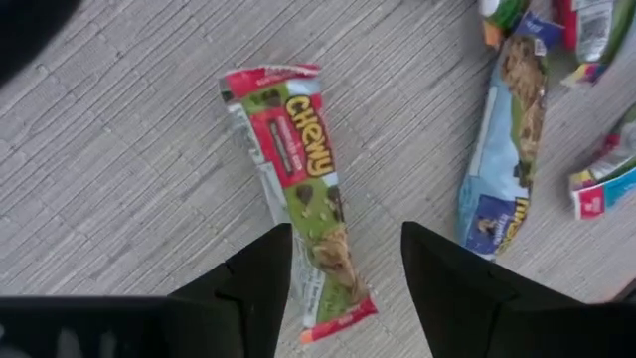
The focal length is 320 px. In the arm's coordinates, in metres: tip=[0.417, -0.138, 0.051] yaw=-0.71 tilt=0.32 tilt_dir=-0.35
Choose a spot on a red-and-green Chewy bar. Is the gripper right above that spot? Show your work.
Red-and-green Chewy bar: pixel (297, 179)
Going straight down, the gripper lands at: (318, 206)
Offset right in the image ≈ -0.010 m
Offset up in the image ≈ 0.013 m
Image right, in the arm's axes = (cos(yaw), sin(yaw)) = (cos(-0.71), sin(-0.71)) = (0.758, -0.652)
Image up, in the arm's axes = (-sin(yaw), cos(yaw)) = (0.652, 0.758)
Move = offset right · image right + offset up · image up = -0.010 · (0.758, -0.652) + 0.013 · (0.652, 0.758) = (0.001, 0.016) m
Target = tip + move = (0.417, -0.138) + (0.001, 0.016) = (0.418, -0.122) m
Distance to move = √(0.001² + 0.016²) = 0.016 m
Lined up (within 0.02 m)? 0.016 < 0.02, so yes
